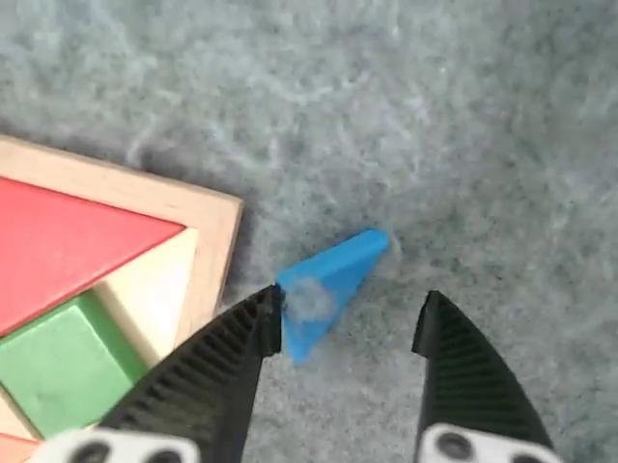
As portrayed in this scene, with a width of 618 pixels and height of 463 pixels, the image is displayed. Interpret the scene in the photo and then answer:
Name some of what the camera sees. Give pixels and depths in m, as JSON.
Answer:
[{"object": "square wooden tray", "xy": [220, 226], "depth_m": 0.120}, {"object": "small blue triangle", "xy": [328, 281], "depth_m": 0.118}, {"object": "red triangle", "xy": [68, 251], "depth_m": 0.120}, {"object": "grey carpet", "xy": [464, 117], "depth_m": 0.125}, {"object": "green square", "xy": [53, 372], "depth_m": 0.127}]

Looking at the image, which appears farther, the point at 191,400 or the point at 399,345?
the point at 399,345

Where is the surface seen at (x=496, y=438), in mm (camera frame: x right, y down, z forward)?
(32, 36, 74)

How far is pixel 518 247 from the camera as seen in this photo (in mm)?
132

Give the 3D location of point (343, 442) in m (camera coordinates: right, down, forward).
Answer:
(0.013, 0.071, 0.144)

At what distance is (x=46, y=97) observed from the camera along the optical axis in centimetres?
12.3

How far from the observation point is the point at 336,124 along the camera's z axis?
0.409ft

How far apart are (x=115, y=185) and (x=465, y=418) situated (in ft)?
0.328

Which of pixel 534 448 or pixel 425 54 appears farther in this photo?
pixel 425 54

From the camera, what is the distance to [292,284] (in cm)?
11.8

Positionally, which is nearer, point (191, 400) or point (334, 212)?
point (191, 400)

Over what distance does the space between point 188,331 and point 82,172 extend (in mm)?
53

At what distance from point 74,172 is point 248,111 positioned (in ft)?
0.162

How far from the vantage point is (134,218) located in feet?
0.390

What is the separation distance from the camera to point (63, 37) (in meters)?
0.120

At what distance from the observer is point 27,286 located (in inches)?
4.79

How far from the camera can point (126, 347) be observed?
132 millimetres

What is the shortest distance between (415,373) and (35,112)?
13.7 centimetres
